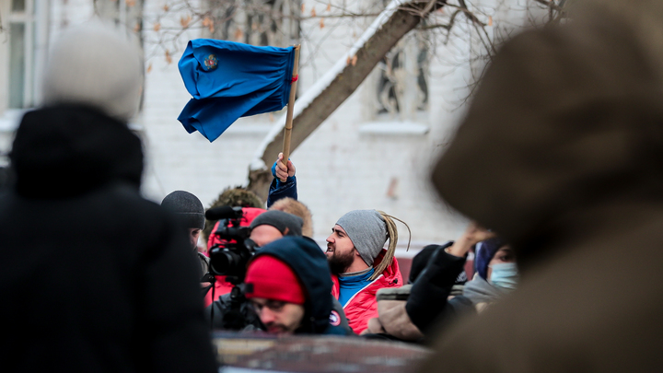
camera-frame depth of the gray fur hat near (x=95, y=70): 9 ft
